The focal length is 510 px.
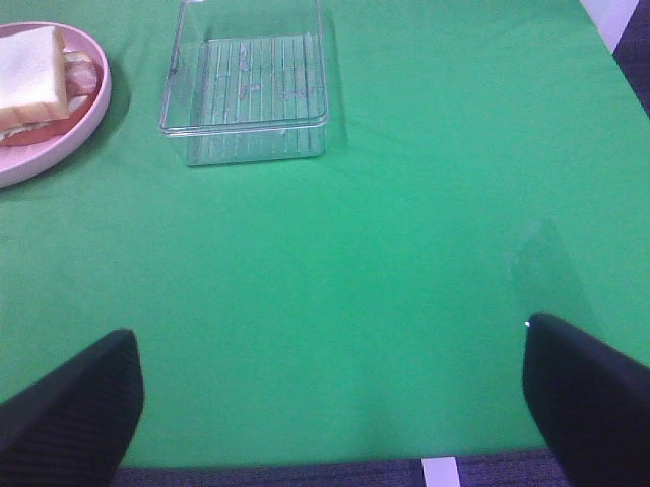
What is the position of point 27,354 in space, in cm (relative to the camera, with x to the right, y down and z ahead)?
(-20.0, 8.7, 34.5)

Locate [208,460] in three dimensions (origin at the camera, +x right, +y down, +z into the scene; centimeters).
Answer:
(-6.9, 13.9, 30.2)

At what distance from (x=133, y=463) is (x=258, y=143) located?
0.241 metres

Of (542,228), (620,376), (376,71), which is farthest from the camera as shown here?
(376,71)

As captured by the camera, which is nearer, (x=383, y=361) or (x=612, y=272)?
(x=383, y=361)

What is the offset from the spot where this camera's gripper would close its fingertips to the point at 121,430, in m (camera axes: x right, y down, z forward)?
(-0.043, 0.012, -0.012)

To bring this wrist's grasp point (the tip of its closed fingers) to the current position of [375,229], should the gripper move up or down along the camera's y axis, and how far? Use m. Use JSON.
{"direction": "up", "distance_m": 0.028}

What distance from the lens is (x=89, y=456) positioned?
0.096 metres

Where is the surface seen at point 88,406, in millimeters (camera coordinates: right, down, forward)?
(-44, 34, 96)

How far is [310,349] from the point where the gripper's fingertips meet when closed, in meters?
0.222

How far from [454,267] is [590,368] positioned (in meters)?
0.275

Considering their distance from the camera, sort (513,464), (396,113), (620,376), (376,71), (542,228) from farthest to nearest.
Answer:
1. (376,71)
2. (396,113)
3. (542,228)
4. (513,464)
5. (620,376)

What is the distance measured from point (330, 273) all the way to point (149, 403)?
0.476 ft

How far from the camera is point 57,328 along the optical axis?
0.355m

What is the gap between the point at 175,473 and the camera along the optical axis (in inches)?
11.82

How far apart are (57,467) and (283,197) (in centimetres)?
33.0

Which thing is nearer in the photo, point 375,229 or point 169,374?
point 169,374

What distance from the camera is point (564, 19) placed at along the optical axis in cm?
51.9

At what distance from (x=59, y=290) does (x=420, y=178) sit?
0.287 meters

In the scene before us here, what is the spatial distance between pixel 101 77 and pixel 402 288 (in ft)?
1.096

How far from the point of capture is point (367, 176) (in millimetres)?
418

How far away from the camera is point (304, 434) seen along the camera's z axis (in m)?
0.307

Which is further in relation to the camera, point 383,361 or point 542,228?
point 542,228

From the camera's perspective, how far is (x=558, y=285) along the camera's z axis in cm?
35.3

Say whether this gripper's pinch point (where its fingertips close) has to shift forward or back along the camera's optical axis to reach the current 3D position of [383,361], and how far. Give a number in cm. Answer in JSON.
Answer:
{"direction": "forward", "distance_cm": 20.9}

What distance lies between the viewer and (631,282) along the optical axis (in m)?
0.352

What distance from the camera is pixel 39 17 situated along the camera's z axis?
1.862 ft
